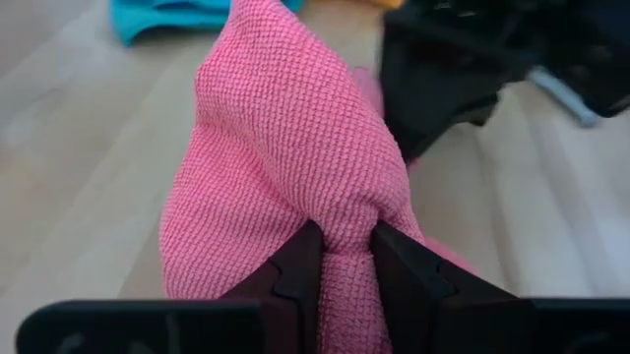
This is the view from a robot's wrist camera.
Operator: Is distance camera to the spot at pixel (470, 92) smaller than 8cm? Return a boolean.
Robot: False
Operator: The spot at pixel (362, 124) further away than the spot at pixel (57, 36)? Return a boolean.
Robot: False
Operator: What's the distance from my viewpoint to the spot at pixel (240, 57), in centimeters? Leave out the unit.
Robot: 10.6
Operator: whats closer to the camera the spot at pixel (467, 40) or the spot at pixel (409, 231)
Robot: spot at pixel (409, 231)
Operator: how about the spot at pixel (91, 212), is it farther than 10cm from the camera
Return a boolean.
Robot: True
Operator: I want to know how far the spot at pixel (240, 57) is from the spot at pixel (362, 124). Measure in centimeters. Leave out the unit.
Robot: 4.7
